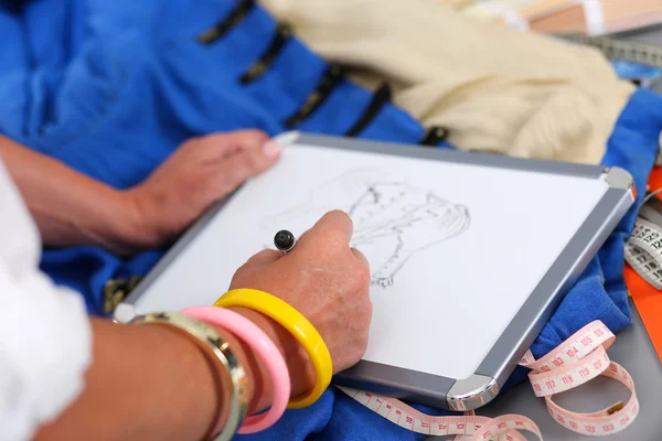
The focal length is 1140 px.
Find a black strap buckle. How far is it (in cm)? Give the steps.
Location: (317, 96)
Edge pixels: (288, 128), (341, 68)
Apparent size = sqrt((341 - 288)**2 + (128 - 68)**2) = 80 px
Physical size ~ 6.9 cm
Depth = focal length * physical size / apparent size = 1140 * 6.9 / 80 = 98.3 cm
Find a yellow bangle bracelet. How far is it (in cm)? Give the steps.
Location: (292, 329)
Edge pixels: (248, 289), (330, 383)
Apparent size = sqrt((330 - 248)**2 + (383 - 289)**2) = 125 px
Physical size ~ 7.0 cm
Depth = focal length * physical size / apparent size = 1140 * 7.0 / 125 = 63.8 cm
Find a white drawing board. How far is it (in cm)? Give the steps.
Location: (409, 244)
Edge pixels: (180, 244), (595, 244)
Apparent size = 595 - 180 = 415 px
Physical size ~ 27.6 cm
Depth = focal length * physical size / apparent size = 1140 * 27.6 / 415 = 75.8 cm
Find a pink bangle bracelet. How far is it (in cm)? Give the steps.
Location: (262, 352)
Edge pixels: (223, 308), (281, 415)
Apparent size = sqrt((281 - 223)**2 + (415 - 308)**2) = 122 px
Physical size ~ 6.7 cm
Depth = focal length * physical size / apparent size = 1140 * 6.7 / 122 = 62.6 cm
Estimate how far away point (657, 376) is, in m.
0.686
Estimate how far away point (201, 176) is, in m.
0.878
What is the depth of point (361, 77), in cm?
98.3
